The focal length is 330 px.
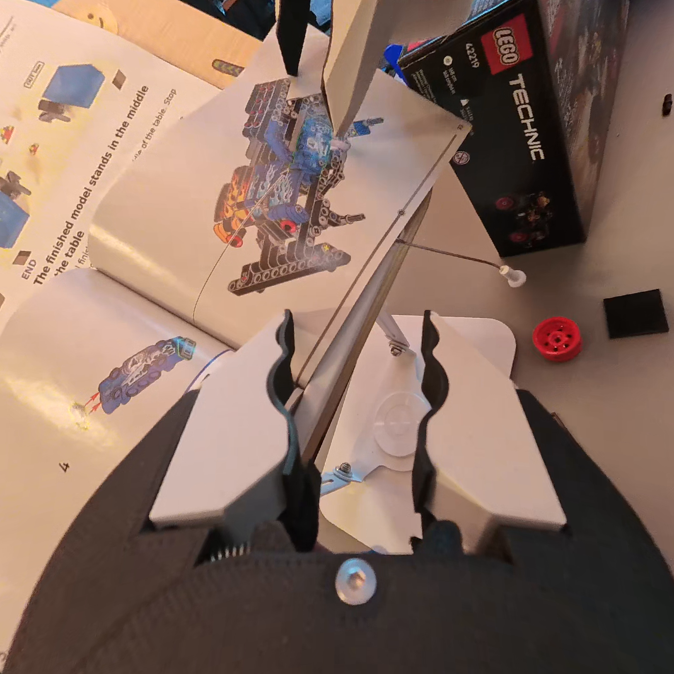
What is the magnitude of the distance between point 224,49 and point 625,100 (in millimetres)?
339

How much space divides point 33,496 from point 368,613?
173 millimetres

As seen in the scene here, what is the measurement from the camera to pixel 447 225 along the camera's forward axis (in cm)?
37.6

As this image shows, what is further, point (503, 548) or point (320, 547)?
point (320, 547)

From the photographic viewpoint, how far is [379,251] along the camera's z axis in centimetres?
15.5

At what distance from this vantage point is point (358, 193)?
16.3cm

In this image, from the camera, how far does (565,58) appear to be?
18.2 centimetres

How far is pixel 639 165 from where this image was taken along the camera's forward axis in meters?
0.263

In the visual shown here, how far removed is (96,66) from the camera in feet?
0.635

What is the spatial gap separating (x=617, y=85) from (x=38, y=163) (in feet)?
1.477

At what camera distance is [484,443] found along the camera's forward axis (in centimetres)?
7.2

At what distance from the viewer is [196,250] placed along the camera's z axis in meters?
0.160

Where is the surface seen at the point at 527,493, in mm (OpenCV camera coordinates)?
(37, 31, 61)

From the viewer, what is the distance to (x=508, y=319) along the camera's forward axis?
0.947 feet

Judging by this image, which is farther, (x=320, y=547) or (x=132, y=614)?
(x=320, y=547)

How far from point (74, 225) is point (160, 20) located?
126 millimetres

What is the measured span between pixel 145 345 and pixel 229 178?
86mm

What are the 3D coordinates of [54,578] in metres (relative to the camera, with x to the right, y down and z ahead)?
(-0.044, 0.039, 0.055)

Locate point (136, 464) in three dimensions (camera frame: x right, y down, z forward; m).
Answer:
(-0.042, 0.028, 0.073)

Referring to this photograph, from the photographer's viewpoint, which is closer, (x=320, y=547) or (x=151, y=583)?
(x=151, y=583)

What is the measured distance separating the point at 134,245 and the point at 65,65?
0.119 meters
